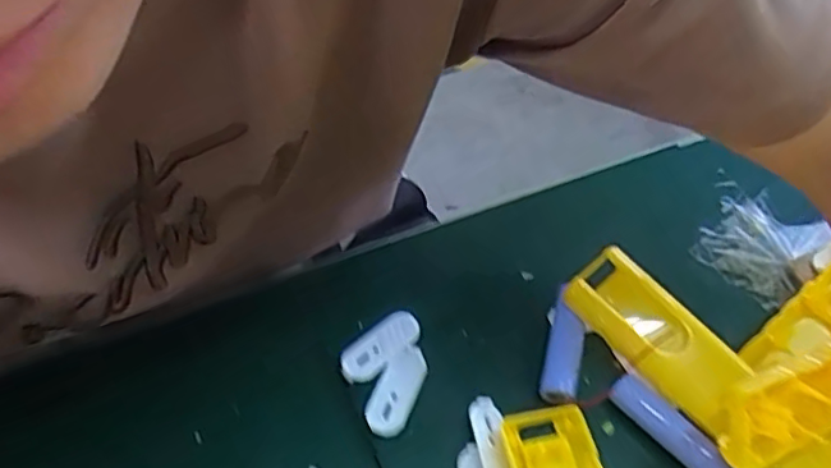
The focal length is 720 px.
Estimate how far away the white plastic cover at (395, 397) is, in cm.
38.1
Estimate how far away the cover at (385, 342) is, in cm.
39.8
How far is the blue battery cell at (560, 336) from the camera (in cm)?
39.1
